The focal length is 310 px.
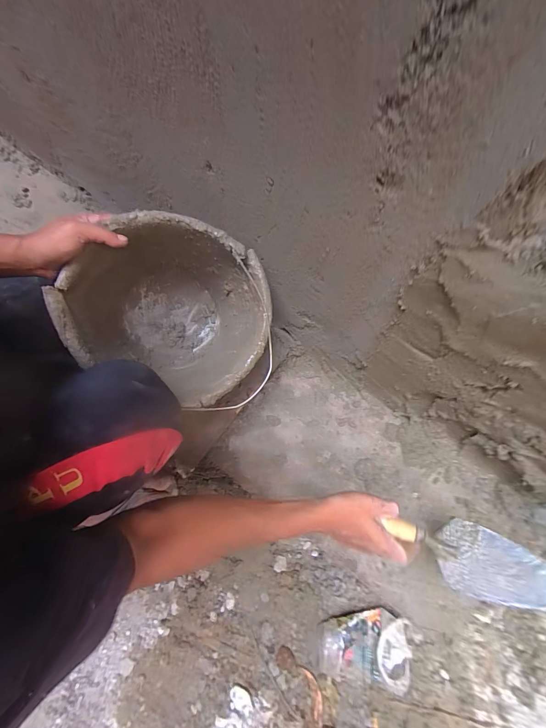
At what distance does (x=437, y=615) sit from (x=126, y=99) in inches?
36.53

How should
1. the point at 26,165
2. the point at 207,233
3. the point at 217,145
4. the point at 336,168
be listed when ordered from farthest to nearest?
the point at 26,165, the point at 207,233, the point at 217,145, the point at 336,168

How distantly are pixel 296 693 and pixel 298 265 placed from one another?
704mm

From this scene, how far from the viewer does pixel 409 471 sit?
60.4cm

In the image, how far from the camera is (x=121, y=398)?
0.311 meters

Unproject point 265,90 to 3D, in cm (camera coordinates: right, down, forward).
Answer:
(-0.7, -26.2, 29.7)

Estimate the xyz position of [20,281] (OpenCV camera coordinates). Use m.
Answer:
(-0.441, -0.145, 0.541)

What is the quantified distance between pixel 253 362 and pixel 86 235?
28.5 centimetres

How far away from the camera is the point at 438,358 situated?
44.0 cm

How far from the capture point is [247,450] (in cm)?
61.5

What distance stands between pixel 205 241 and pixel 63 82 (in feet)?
1.139

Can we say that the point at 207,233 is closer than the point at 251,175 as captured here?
No

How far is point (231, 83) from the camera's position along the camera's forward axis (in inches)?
12.43

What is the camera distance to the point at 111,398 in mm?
308

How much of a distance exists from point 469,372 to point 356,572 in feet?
1.257

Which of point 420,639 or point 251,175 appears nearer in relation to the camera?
point 251,175

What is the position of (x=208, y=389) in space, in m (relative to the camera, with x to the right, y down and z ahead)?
(-0.103, 0.042, 0.498)

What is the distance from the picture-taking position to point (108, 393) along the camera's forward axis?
1.018 ft

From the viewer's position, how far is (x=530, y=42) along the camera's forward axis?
17.8 centimetres

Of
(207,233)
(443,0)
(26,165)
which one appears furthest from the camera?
(26,165)

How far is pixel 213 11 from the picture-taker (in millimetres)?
270

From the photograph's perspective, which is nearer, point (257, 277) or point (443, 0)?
point (443, 0)

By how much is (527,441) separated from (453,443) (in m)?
0.158
